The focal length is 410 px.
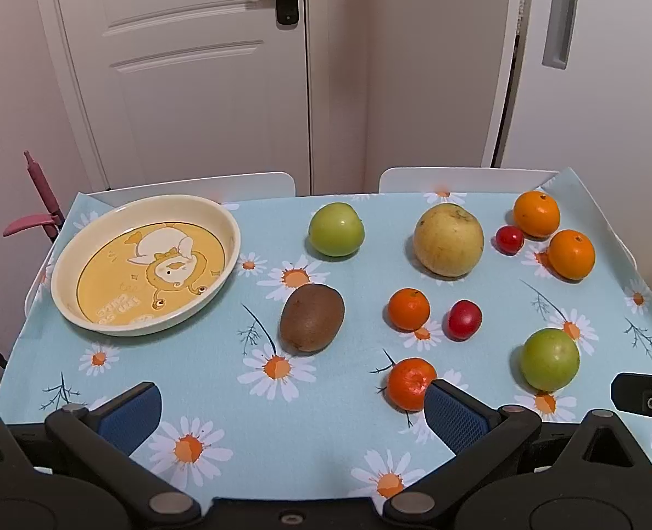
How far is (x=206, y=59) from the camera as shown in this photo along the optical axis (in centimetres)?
112.2

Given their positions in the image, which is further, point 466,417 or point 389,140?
point 389,140

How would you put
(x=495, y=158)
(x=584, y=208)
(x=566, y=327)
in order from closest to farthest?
(x=566, y=327) → (x=584, y=208) → (x=495, y=158)

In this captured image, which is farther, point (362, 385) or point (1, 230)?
point (1, 230)

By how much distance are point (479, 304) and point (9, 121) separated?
3.818ft

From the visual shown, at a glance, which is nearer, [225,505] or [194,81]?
[225,505]

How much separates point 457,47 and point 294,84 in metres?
0.745

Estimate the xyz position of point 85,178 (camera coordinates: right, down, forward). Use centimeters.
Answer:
(-86.4, -32.8, 128.6)

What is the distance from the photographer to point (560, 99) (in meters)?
0.507

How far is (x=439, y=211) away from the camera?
1.265ft

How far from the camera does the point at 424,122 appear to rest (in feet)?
2.629

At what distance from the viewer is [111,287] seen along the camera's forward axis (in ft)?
1.232

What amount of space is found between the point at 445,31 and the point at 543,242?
41.5cm

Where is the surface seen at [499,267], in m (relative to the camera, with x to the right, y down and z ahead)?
(0.188, 0.001, 0.418)

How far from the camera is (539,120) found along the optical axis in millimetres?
529

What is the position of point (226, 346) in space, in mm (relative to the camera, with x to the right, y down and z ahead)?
(-85, 69, 337)

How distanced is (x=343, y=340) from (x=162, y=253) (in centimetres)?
21.5

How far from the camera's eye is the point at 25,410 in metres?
0.270

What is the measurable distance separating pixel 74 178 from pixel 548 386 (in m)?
1.445

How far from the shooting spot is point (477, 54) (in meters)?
0.525

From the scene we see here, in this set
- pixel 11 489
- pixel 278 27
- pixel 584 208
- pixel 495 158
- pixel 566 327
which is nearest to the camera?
pixel 11 489

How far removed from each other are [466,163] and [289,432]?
20.71 inches

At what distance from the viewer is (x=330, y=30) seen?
111.0cm
